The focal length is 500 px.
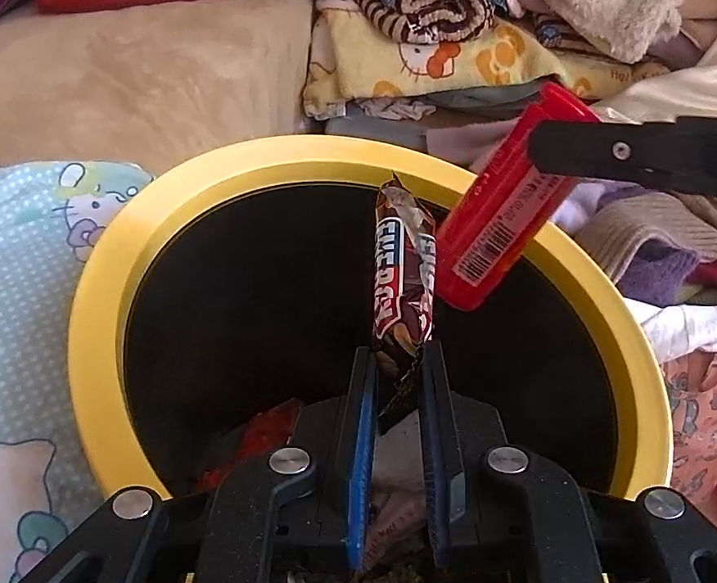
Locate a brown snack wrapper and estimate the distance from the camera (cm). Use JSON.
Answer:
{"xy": [404, 289], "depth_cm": 12.3}

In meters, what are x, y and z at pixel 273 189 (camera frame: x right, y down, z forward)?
(-0.047, -0.056, 0.274)

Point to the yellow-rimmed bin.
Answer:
(249, 325)

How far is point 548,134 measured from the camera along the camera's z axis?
15.5 cm

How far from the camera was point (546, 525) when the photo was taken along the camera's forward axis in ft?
0.210

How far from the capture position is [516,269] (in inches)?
11.81

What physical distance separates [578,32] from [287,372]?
0.699m

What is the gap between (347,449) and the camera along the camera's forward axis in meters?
0.086

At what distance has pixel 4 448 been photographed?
180 millimetres

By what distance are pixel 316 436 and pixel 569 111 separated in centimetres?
14.0

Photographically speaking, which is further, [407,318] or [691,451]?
[691,451]

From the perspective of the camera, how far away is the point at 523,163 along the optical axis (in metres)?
0.177

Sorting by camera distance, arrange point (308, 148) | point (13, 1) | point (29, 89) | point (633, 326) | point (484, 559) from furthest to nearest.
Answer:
point (13, 1) > point (29, 89) > point (308, 148) > point (633, 326) > point (484, 559)

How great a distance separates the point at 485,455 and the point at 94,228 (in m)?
0.283

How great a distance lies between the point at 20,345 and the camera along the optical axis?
0.711ft

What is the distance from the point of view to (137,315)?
19.7cm

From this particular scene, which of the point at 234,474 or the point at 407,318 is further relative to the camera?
the point at 407,318

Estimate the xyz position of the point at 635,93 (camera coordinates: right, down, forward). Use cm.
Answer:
(43.1, -30.3, 65.6)

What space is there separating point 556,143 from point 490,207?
1.77 inches
